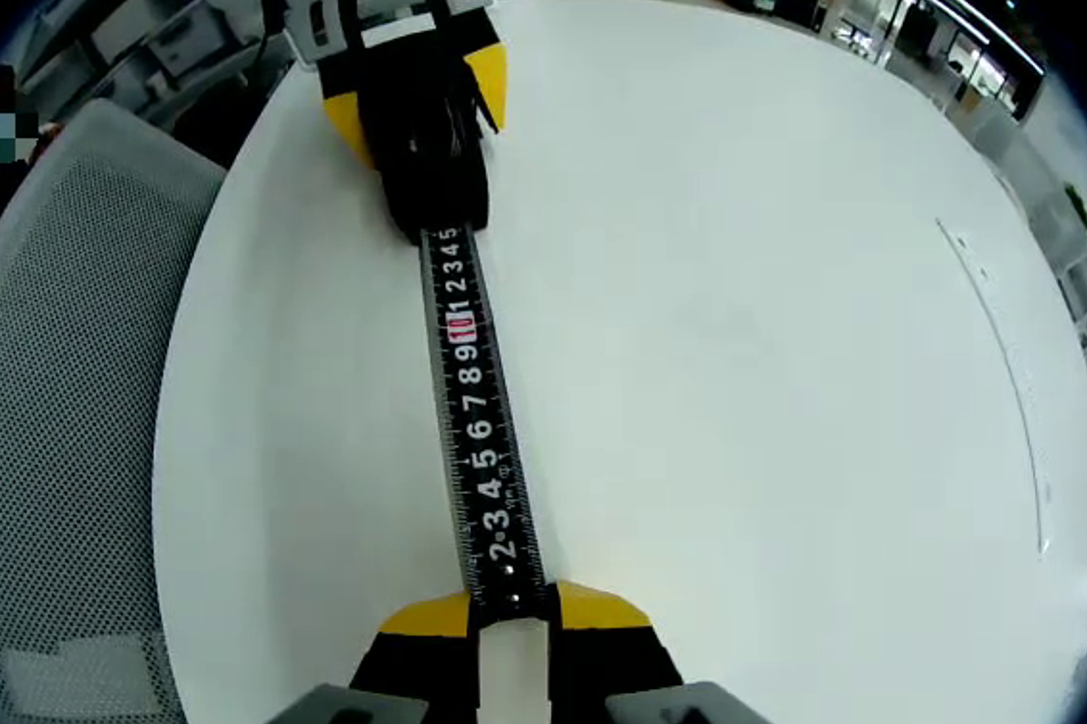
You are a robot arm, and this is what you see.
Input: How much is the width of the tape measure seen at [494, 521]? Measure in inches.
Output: About 0.9 inches, judging by the image.
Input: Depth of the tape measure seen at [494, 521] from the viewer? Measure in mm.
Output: Depth: 122 millimeters.
